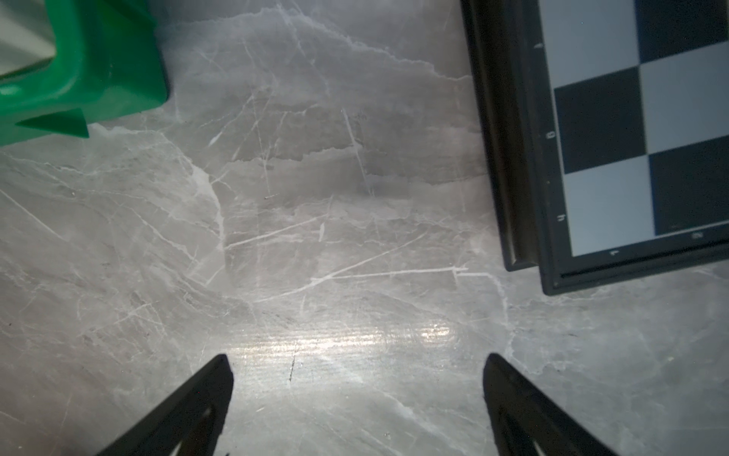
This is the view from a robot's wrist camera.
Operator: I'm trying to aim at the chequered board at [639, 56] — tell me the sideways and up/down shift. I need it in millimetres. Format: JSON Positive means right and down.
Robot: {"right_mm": 118, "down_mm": -99}
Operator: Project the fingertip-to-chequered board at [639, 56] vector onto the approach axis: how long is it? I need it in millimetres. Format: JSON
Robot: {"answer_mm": 64}
